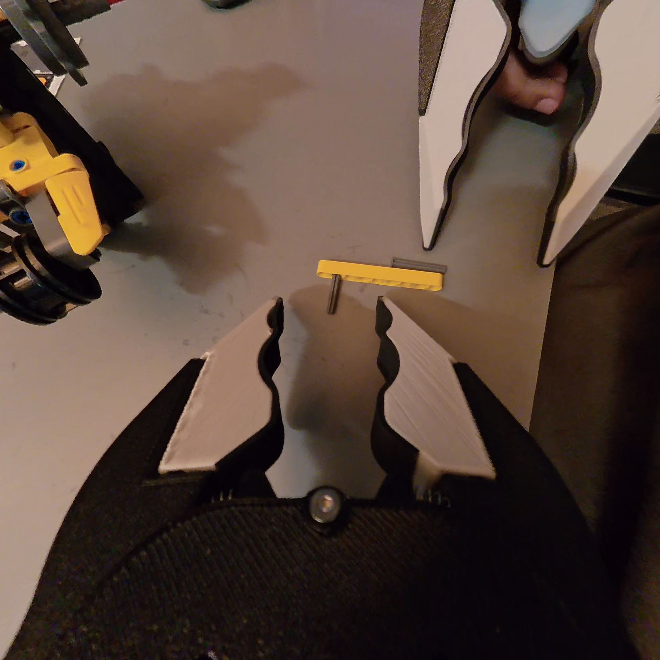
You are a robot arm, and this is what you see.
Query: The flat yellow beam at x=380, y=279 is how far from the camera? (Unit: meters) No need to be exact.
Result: roughly 0.16 m
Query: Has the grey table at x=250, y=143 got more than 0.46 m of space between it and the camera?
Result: no
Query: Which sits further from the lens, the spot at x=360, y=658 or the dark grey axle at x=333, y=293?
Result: the dark grey axle at x=333, y=293
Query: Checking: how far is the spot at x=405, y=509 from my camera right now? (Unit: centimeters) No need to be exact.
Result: roughly 5 cm
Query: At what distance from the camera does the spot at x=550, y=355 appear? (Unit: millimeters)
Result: roughly 154 mm
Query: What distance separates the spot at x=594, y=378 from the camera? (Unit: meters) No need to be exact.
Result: roughly 0.14 m
